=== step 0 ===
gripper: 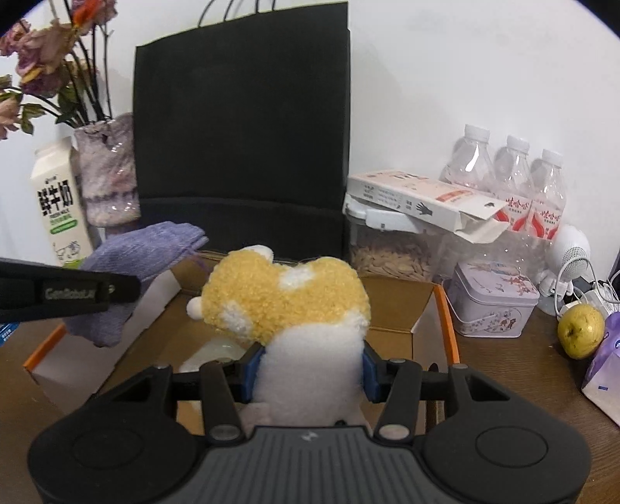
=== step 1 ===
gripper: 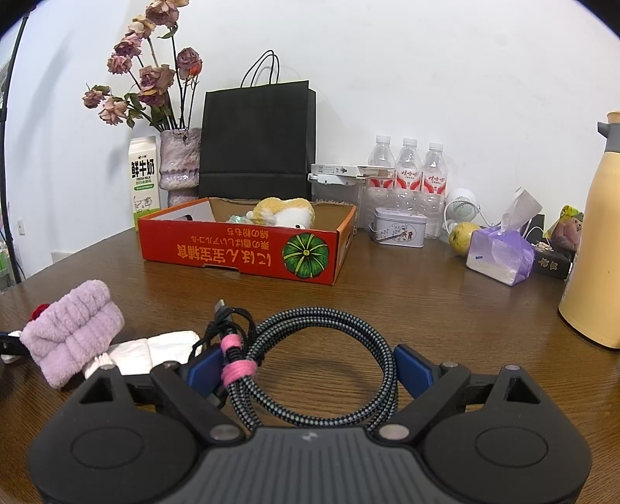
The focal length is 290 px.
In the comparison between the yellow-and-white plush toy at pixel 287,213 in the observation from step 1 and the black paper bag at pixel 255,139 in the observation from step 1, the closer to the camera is the yellow-and-white plush toy.
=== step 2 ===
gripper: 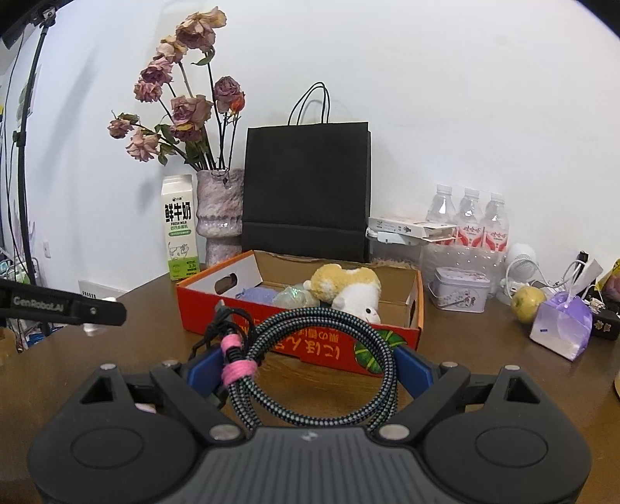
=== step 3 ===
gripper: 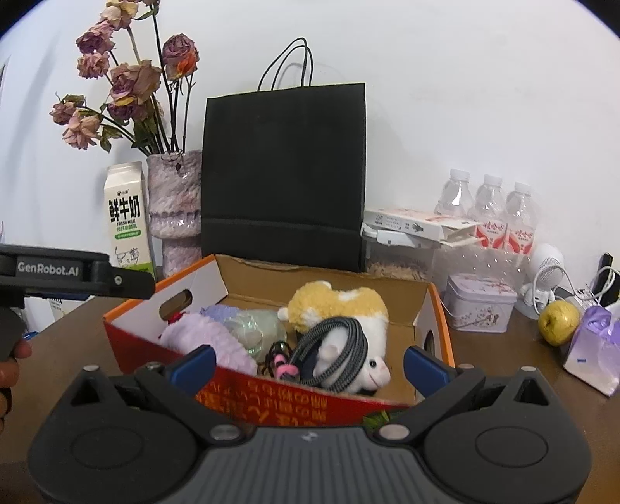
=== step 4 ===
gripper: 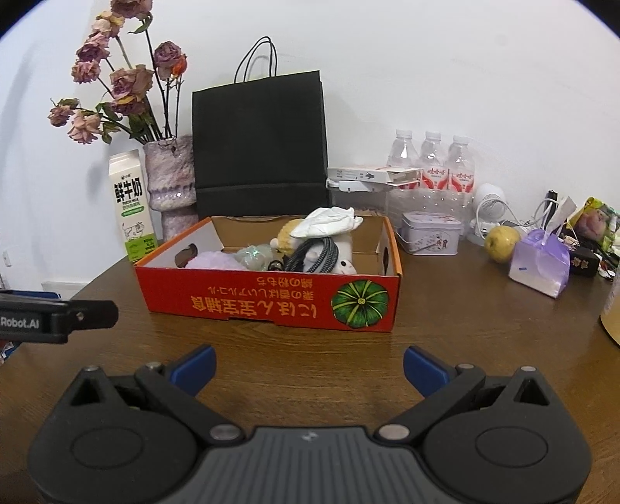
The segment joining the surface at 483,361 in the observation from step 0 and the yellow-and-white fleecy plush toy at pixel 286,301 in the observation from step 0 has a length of 25 centimetres.
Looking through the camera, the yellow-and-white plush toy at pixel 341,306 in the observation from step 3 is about 27 centimetres away.
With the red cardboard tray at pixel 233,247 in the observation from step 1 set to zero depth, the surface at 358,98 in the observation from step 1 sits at 20 centimetres.
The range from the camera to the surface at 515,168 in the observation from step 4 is 50 centimetres.
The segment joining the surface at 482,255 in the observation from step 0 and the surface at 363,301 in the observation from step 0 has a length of 27 centimetres.
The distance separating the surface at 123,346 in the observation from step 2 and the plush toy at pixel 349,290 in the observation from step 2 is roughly 33 centimetres.
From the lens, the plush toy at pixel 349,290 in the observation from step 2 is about 36 centimetres away.
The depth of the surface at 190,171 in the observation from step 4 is 50 centimetres.
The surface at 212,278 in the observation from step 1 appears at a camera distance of 37 centimetres.
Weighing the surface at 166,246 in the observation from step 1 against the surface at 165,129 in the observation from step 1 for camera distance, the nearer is the surface at 166,246 in the observation from step 1.
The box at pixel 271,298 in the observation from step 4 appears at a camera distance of 30 centimetres.
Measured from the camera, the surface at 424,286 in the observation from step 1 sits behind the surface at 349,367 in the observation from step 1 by 15 centimetres.
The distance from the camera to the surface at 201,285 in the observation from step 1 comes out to 35 centimetres.
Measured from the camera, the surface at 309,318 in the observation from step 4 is 31 centimetres away.
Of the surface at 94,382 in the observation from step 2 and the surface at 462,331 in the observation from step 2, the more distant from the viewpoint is the surface at 462,331 in the observation from step 2.
